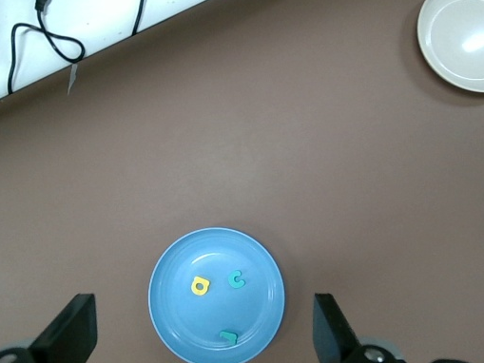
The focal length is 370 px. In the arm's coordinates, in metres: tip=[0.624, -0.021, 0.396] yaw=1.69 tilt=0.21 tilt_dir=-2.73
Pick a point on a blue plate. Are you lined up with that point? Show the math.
Blue plate: pixel (217, 324)
Going straight down, the gripper lands at: (239, 233)
Error right in the picture ≈ -0.036 m
Error up in the picture ≈ -0.134 m
Picture right, in the arm's axes = (cos(yaw), sin(yaw)) = (cos(1.69), sin(1.69)) = (-0.119, 0.993)
Picture up, in the arm's axes = (-sin(yaw), cos(yaw)) = (-0.993, -0.119)
Move = error right × picture right + error up × picture up = -0.036 × (-0.119, 0.993) + (-0.134) × (-0.993, -0.119) = (0.137, -0.020) m
Goal = tip + move = (0.624, -0.021) + (0.137, -0.020) = (0.761, -0.041) m
Distance to move = √(0.137² + (-0.020)²) = 0.138 m
Lined up (within 0.02 m)? 0.138 ≥ 0.02, so no
